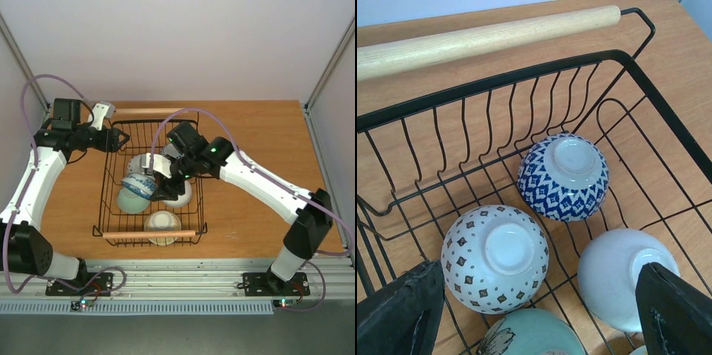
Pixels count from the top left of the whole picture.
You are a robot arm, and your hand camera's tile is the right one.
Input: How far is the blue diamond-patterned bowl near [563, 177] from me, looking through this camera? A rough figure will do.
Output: 13 in
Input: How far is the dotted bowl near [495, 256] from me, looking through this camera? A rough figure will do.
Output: 11 in
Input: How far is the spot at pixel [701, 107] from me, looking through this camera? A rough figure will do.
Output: 22 in
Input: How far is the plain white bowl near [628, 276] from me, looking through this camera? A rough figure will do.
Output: 12 in
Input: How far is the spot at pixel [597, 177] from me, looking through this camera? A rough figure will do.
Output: 13 in
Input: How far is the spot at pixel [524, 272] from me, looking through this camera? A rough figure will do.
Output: 11 in
